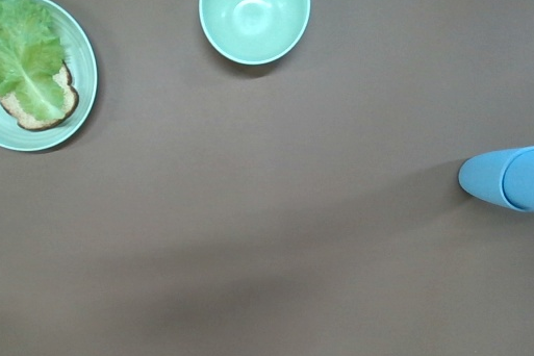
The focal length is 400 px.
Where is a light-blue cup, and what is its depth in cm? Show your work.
Location: (482, 174)
Edge pixels: (492, 202), (501, 150)
Apparent span = √((501 − 492)² + (202 − 150)²) = 53 px
True span ≈ 6.7 cm
Depth = focal length × true span / apparent span = 400 × 6.7 / 53 = 50.6 cm
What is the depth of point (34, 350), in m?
0.627
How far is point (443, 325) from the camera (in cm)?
62.5
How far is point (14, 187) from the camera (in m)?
0.579
